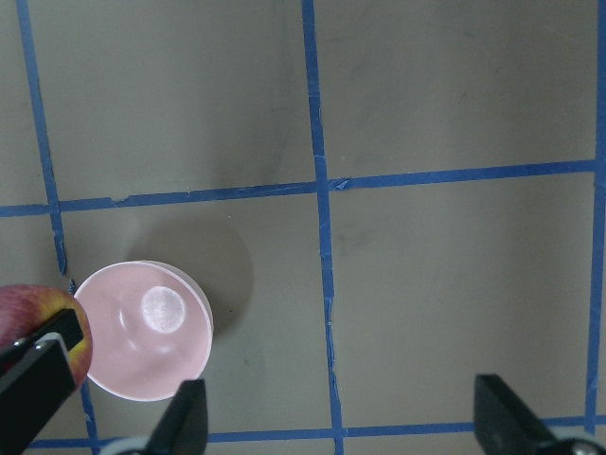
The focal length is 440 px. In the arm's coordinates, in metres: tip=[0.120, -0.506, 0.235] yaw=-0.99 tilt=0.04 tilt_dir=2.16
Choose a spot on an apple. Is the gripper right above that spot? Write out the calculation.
Apple: at (28, 305)
Spot straight below the gripper: (331, 266)
Error right in the image ≈ -0.169 m
Error up in the image ≈ 0.010 m, after correcting for the viewing angle (in raw pixels, the point is below the landing spot)
Image right, in the arm's axes = (cos(yaw), sin(yaw)) = (cos(-0.99), sin(-0.99)) = (0.549, -0.836)
Image up, in the arm's axes = (-sin(yaw), cos(yaw)) = (0.836, 0.549)
Move = error right × image right + error up × image up = -0.169 × (0.549, -0.836) + 0.010 × (0.836, 0.549) = (-0.084, 0.147) m
Target = tip + move = (0.120, -0.506) + (-0.084, 0.147) = (0.036, -0.359) m
Length of the move = √((-0.084)² + 0.147²) = 0.169 m
Lined up (within 0.02 m)? 0.169 ≥ 0.02, so no
